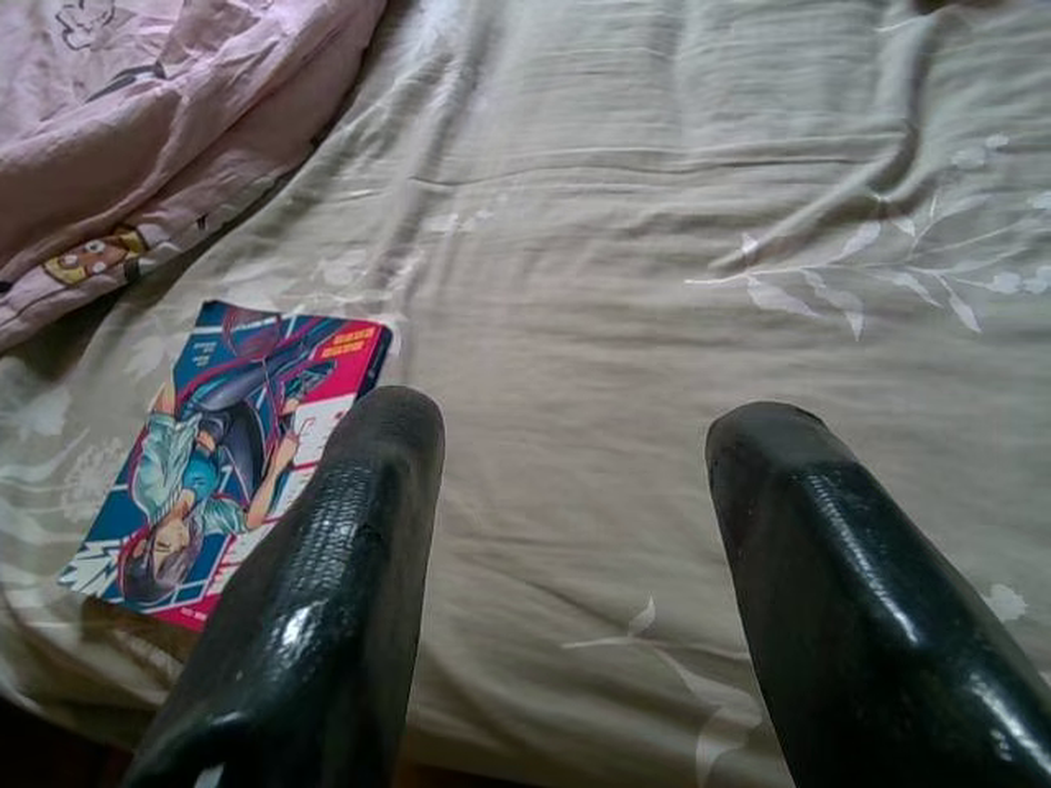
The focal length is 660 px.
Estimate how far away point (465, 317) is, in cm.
43.0
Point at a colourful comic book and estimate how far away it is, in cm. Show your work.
Location: (230, 445)
Opposite edges: (146, 615), (303, 316)
Span in pixels = sqrt((303 - 146)^2 + (615 - 316)^2) = 338 px
Physical span: about 20.8 cm
Distance = focal length * physical span / span in pixels = 660 * 20.8 / 338 = 40.6 cm
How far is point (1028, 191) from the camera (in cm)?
37.5
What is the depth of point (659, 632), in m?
0.320
